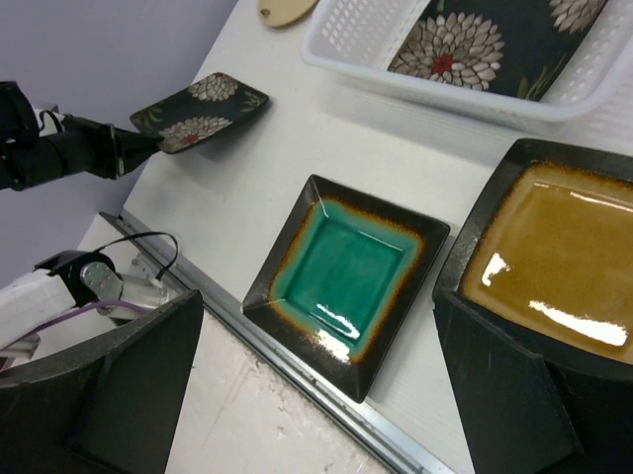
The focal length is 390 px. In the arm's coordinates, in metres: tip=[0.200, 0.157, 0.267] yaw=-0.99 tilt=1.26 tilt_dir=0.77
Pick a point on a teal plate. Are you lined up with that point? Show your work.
Teal plate: pixel (332, 291)
Where the gripper would land if lowered straight down: (468, 350)
Error right in the image: about -0.145 m
Error up in the image: about 0.076 m
Image right, in the arm's axes = (cos(yaw), sin(yaw)) = (cos(-0.99), sin(-0.99)) = (0.549, -0.836)
Image up, in the arm's axes = (-sin(yaw), cos(yaw)) = (0.836, 0.549)
Move = error right * image right + error up * image up = -0.145 * (0.549, -0.836) + 0.076 * (0.836, 0.549) = (-0.016, 0.163) m
Target = tip + move = (0.200, 0.157) + (-0.016, 0.163) = (0.184, 0.320) m
Distance to move = sqrt((-0.016)^2 + 0.163^2) = 0.164 m
Lined up (within 0.02 m)? 0.164 >= 0.02, so no
